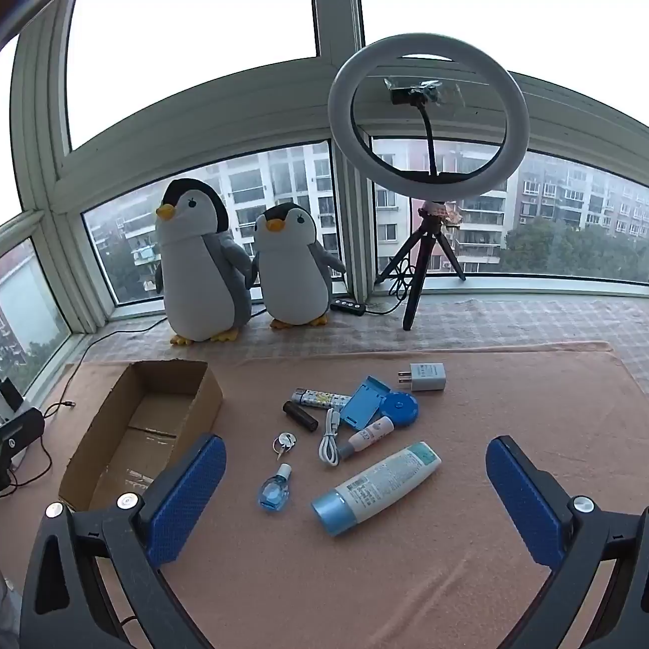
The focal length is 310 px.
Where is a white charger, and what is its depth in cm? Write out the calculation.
Pixel: (424, 375)
Edge pixels: (398, 377), (445, 376)
Size in pixels = √((445 - 398)² + (377 - 376)²) = 47 px
Physical size ≈ 6.6 cm
Depth = focal length · physical size / size in pixels = 310 · 6.6 / 47 = 43.5 cm
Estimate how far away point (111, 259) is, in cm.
58.3
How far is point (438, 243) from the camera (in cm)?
55.6
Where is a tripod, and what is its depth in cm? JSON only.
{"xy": [429, 233], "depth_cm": 46.8}
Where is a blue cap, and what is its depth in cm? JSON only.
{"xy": [332, 510], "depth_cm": 26.3}
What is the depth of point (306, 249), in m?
0.474
